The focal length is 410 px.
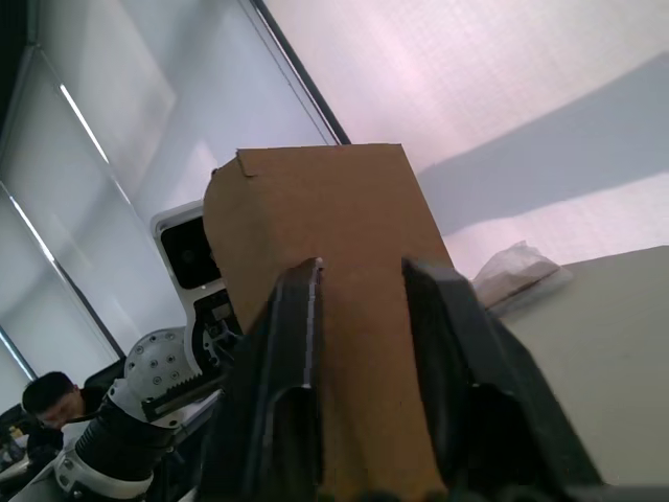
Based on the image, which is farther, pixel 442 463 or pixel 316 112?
pixel 316 112

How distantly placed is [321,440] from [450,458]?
2.2 cm

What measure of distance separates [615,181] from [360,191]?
2.514 ft

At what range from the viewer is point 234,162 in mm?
117

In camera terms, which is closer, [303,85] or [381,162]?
[381,162]

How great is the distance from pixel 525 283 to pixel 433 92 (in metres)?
0.473

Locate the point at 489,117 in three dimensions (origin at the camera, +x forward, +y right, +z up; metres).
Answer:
(0.830, 0.316, 0.268)

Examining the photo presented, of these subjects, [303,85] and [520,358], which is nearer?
[520,358]

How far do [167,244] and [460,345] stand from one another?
0.641 feet

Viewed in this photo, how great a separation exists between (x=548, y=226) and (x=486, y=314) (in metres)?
0.894

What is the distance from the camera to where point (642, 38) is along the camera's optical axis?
0.604 m

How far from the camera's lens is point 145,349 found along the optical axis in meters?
0.278

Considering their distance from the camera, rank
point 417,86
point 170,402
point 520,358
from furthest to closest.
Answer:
1. point 417,86
2. point 170,402
3. point 520,358

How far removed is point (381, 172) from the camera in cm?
13.9

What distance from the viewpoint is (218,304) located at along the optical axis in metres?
0.226

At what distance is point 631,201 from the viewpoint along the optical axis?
27.73 inches

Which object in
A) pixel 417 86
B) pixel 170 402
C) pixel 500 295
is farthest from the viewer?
pixel 417 86

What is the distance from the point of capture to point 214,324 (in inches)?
8.82

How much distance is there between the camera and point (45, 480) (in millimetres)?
277

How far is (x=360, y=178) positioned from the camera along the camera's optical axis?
132 mm

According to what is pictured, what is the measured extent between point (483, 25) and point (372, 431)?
0.864m

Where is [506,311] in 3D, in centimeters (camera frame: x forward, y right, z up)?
(63.2, 26.6, -9.7)

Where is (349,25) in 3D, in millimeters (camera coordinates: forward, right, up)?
(938, 34, 516)
